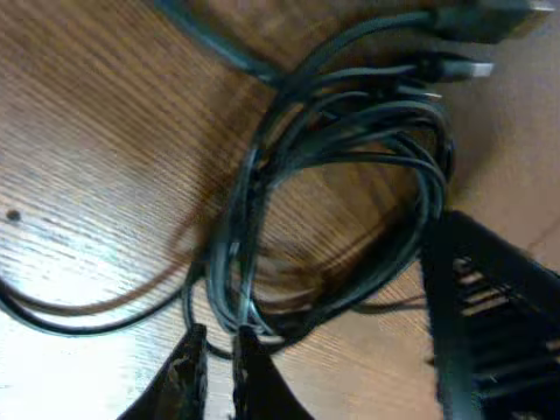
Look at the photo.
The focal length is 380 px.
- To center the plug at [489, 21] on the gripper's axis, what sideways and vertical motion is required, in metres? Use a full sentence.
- The sideways and vertical offset from the gripper's axis to the plug at [489, 21] is 0.086 m to the right and 0.074 m up.
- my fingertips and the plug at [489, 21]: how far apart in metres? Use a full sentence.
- Measured from the fingertips, the plug at [489, 21] is 0.131 m away.
